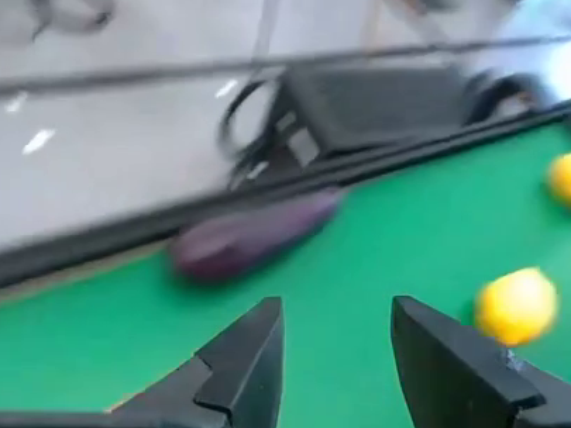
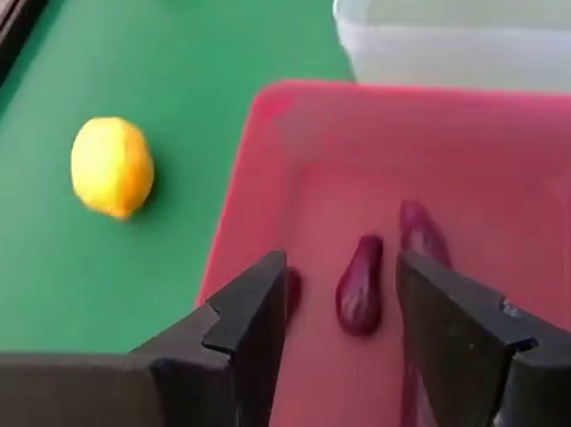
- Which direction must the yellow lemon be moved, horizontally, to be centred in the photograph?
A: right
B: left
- A: right
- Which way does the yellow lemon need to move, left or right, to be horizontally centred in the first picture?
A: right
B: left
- B: left
